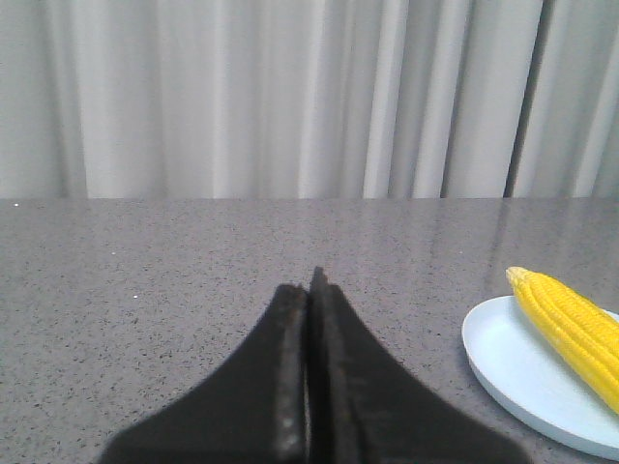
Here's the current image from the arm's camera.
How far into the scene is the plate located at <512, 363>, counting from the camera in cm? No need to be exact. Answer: It's 39 cm away.
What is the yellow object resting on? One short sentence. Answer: The yellow object is resting on a pale round plate.
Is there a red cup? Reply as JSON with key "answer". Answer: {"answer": "no"}
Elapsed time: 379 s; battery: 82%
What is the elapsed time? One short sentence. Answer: The elapsed time is 379 s.
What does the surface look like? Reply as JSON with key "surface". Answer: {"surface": "grey and speckled"}
